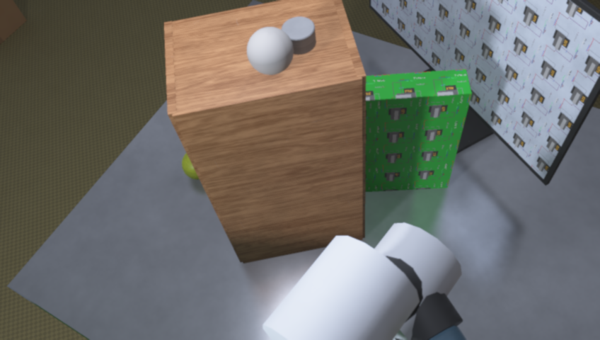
Is the cylinder at x=301, y=34 further away from the camera than the surface at x=361, y=215?
A) Yes
B) No
B) No
distance from camera to the box at x=414, y=128?
A) 195 centimetres
B) 90 centimetres
B) 90 centimetres
Of the monitor at x=511, y=66 and the ball at x=270, y=50, which one is farther from the camera?
A) the ball
B) the monitor
B) the monitor
Tell me the distance from the camera to the surface at x=300, y=309.
A) 96 centimetres
B) 46 centimetres
B) 46 centimetres
